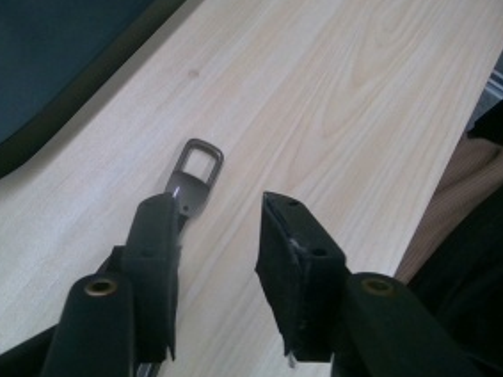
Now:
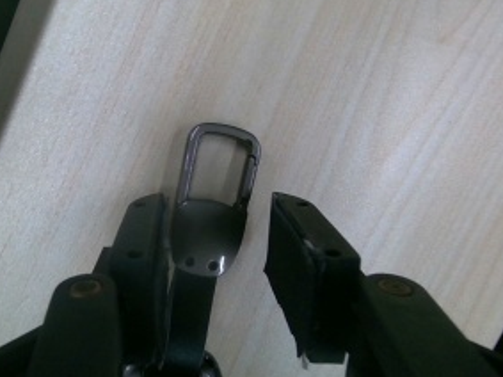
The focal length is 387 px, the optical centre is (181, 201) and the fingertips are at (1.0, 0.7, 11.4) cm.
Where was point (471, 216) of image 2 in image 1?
[354, 221]
